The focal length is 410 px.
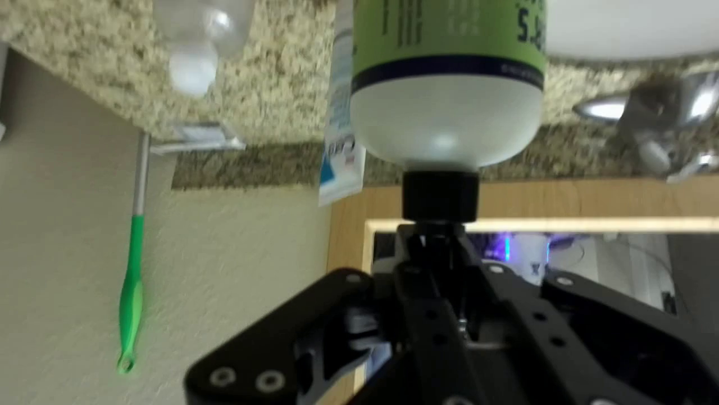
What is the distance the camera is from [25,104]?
0.932 meters

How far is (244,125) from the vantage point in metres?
0.656

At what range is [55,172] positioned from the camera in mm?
851

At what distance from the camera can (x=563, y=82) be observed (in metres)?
0.492

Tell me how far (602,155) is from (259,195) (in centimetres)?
51.9

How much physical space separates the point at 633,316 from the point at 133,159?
0.864 metres

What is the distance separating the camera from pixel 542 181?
56.2 cm

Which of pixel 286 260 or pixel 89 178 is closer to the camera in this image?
pixel 286 260

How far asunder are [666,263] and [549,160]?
1533mm

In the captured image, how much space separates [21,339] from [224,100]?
611 mm

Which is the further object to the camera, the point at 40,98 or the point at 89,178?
the point at 40,98

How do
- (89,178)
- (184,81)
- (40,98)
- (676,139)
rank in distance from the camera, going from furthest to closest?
(40,98) → (89,178) → (676,139) → (184,81)

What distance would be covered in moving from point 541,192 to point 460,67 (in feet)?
1.627

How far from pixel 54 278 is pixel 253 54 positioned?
0.622m

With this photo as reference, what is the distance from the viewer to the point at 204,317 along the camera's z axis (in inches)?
26.50

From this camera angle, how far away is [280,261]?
0.661 metres

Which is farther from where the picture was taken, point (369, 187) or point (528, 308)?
point (369, 187)

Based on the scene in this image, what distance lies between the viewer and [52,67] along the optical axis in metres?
0.532

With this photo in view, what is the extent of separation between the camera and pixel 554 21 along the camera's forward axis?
41.7 cm

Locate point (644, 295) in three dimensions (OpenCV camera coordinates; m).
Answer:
(1.174, 0.372, 1.699)

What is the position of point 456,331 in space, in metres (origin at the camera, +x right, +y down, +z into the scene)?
(0.022, 0.028, 0.092)

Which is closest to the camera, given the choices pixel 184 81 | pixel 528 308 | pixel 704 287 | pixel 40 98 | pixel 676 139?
pixel 528 308

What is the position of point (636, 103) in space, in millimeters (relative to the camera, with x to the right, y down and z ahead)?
(328, -120, 487)
